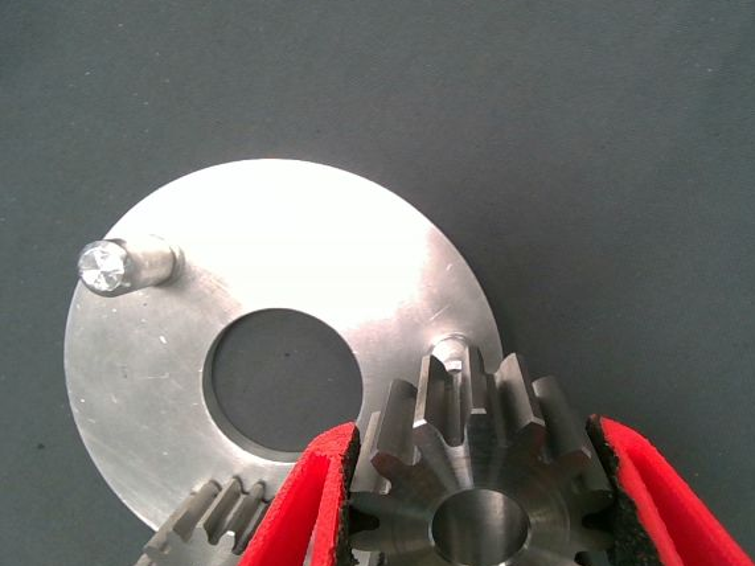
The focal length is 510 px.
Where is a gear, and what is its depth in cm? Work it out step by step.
Location: (485, 456)
Opposite edges: (382, 485), (608, 485)
Apparent size = 608 - 382 = 226 px
True size ≈ 3.5 cm
Depth = focal length · true size / apparent size = 510 · 3.5 / 226 = 7.9 cm
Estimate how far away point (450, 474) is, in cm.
7.8
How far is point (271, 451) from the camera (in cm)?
16.5
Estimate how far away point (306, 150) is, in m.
0.147
